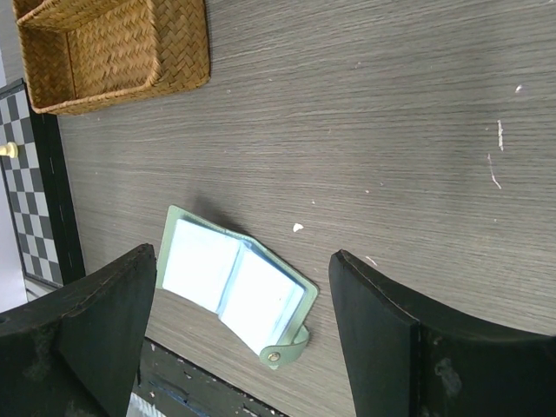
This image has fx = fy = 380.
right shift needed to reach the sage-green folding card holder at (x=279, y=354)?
Yep

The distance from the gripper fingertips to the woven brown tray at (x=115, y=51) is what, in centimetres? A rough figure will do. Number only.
36

